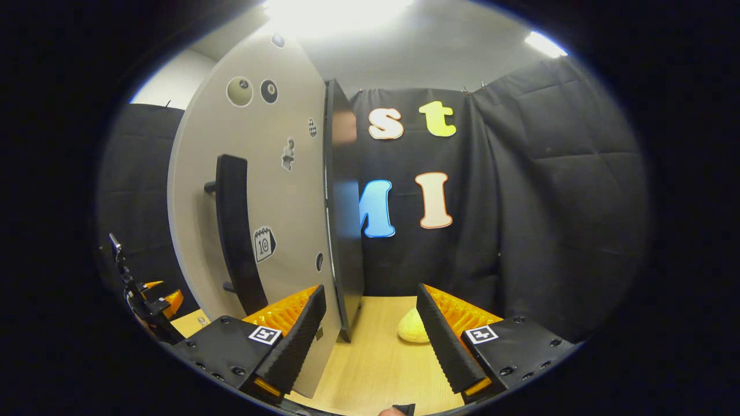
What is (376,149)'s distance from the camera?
34.09 inches

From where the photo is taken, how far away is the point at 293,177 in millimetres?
277

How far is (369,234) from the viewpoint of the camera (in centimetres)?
83.6

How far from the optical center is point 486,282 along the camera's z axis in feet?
2.480

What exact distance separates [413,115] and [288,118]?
83.6cm

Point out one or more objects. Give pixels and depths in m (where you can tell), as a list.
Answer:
- black bar handle (235, 231)
- door (272, 190): 0.221 m

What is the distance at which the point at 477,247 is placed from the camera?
0.769 meters

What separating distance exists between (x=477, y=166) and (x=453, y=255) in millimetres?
507

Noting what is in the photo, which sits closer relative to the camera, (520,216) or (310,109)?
(310,109)

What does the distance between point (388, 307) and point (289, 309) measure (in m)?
0.761

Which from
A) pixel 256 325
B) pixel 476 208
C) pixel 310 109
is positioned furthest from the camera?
pixel 476 208

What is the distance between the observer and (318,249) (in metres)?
0.360

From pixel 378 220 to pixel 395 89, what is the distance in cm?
90.1

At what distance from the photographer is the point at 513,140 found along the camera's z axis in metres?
0.583

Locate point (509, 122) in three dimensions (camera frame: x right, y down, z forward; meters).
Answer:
(0.646, -0.477, 0.576)

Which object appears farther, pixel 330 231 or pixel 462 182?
pixel 462 182

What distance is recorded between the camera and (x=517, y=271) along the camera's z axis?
1.929ft

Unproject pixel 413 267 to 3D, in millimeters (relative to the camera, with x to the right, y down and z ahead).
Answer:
(207, 307, 844)
